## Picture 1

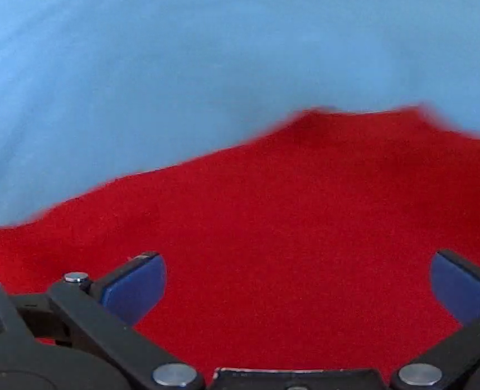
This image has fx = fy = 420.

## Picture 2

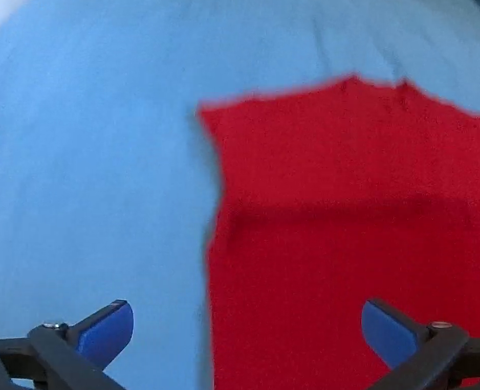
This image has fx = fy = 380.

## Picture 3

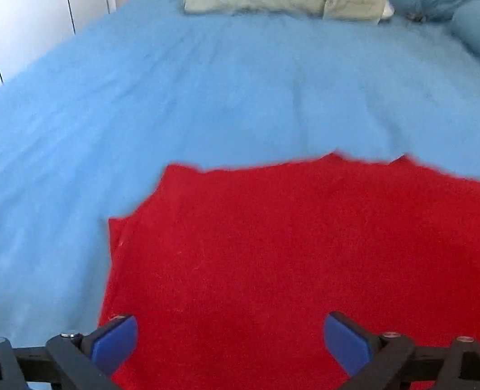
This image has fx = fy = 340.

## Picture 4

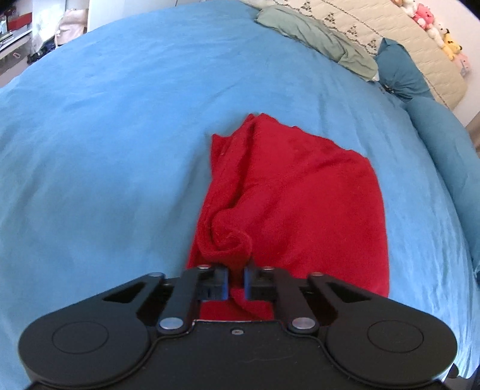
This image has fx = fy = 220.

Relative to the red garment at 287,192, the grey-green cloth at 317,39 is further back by 549 mm.
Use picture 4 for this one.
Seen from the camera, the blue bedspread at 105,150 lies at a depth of 193 mm.
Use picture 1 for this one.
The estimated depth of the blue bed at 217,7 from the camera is 422 mm.
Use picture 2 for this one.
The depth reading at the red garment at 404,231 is 313 mm.
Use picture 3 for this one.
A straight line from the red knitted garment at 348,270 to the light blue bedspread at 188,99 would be 313 mm long.
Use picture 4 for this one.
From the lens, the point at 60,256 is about 132 mm away.
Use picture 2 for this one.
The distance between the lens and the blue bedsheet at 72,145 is 362 mm.
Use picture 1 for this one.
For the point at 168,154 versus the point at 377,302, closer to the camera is the point at 377,302.
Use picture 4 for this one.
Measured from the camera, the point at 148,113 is 237 mm away.
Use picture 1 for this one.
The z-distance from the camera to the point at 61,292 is 95 mm.
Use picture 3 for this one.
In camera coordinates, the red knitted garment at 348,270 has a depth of 218 mm.
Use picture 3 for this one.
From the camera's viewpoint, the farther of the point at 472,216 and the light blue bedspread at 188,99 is the light blue bedspread at 188,99.
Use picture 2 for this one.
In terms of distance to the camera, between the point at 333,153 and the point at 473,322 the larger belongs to the point at 333,153.
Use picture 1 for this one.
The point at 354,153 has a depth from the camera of 277 mm.
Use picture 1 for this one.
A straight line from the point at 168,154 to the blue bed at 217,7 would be 215 mm long.
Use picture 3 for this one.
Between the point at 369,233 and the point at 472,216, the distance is 118 mm.
